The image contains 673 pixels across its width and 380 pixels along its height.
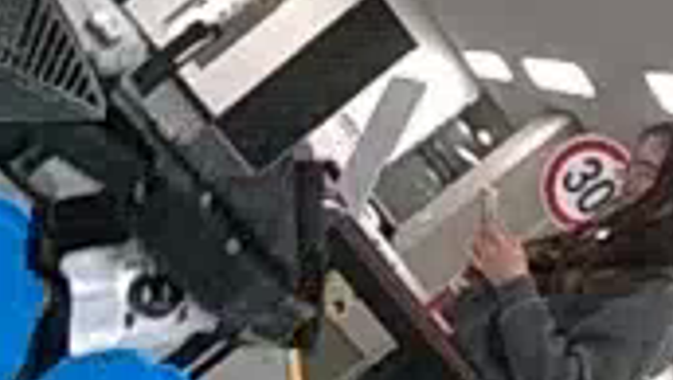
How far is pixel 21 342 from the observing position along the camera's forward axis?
54.1cm

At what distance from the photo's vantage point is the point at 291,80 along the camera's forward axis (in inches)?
259.95

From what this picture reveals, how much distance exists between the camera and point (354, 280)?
131.8 cm

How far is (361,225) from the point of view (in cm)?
130.1

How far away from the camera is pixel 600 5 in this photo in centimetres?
446.1

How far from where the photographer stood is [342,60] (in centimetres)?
666.0

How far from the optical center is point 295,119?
21.605ft

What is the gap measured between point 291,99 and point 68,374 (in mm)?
6096

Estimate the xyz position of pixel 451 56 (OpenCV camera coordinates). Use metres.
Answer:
(0.930, -1.051, 6.866)

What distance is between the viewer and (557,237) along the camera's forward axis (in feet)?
5.167

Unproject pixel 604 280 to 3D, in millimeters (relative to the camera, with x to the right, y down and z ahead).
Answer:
(467, 157, 1447)

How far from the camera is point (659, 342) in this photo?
4.529 feet

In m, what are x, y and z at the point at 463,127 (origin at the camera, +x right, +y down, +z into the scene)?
(1.018, -0.488, 6.787)

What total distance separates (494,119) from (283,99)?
168.8 cm
